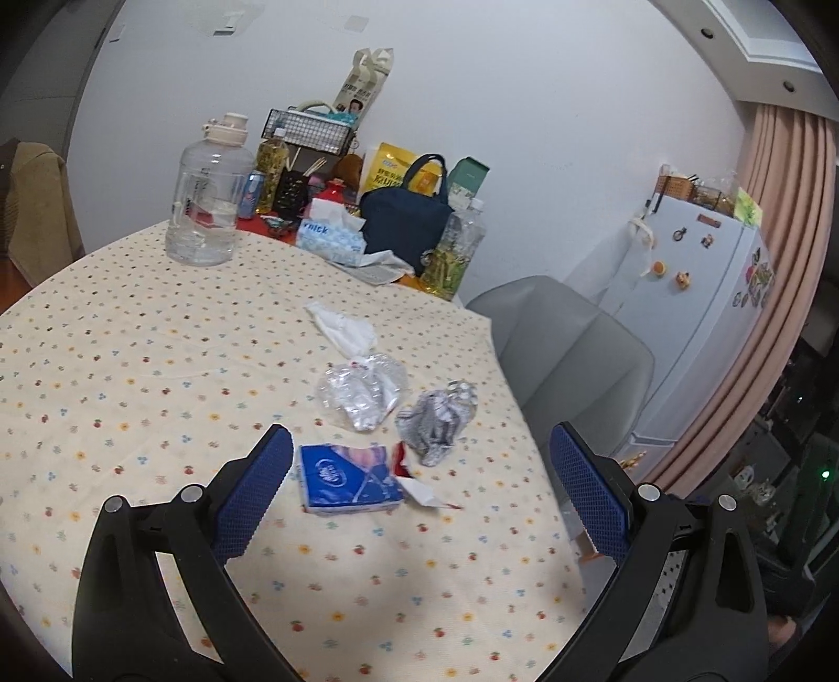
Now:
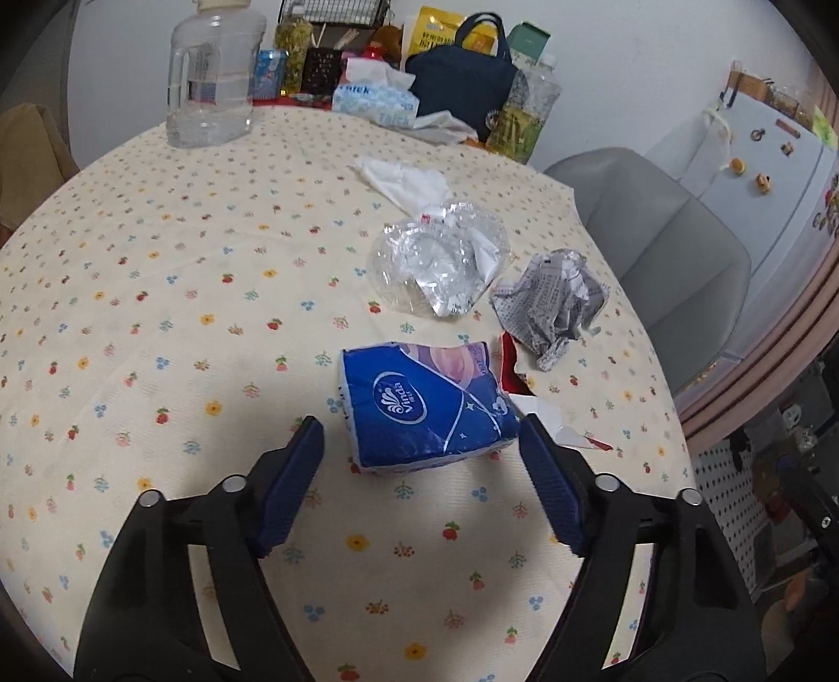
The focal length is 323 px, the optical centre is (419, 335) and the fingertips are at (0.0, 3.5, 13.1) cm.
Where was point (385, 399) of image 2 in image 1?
[322, 473]
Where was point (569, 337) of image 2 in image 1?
[445, 444]
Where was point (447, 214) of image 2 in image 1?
[368, 362]
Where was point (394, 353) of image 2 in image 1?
[328, 450]
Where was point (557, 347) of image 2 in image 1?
[435, 450]
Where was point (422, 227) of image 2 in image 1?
[351, 370]
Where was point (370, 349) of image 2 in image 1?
[315, 446]
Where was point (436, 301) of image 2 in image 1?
[356, 421]
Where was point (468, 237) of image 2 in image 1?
[380, 379]
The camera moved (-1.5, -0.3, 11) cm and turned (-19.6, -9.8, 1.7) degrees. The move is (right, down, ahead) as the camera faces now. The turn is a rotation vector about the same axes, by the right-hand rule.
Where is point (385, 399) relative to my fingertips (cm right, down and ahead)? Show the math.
Same point in image 1: (322, 473)
Lens distortion: too large to triangulate
Depth ~ 12.5 cm
Right of the camera = (x - centre x) * depth / focal length = (385 - 419) * 12.5 / 323 = -1.3 cm
Down from the camera = (y - centre y) * depth / focal length = (399 - 335) * 12.5 / 323 = 2.5 cm
Offset = (right, down, depth) - fingertips = (-1.3, 2.5, 12.5) - (0.0, 3.5, 13.1) = (-1.3, -1.0, -0.6) cm
Is that point where the fingertips would close? maybe
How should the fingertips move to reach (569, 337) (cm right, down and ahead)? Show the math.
Same point in image 1: (445, 444)
Lens distortion: too large to triangulate
Depth ~ 17.1 cm
Right of the camera ~ 8.6 cm
Down from the camera ~ 0.1 cm
Offset = (right, down, depth) - fingertips = (8.6, 0.1, 17.1) - (0.0, 3.5, 13.1) = (8.6, -3.4, 4.0) cm
Is that point where the fingertips would close? no
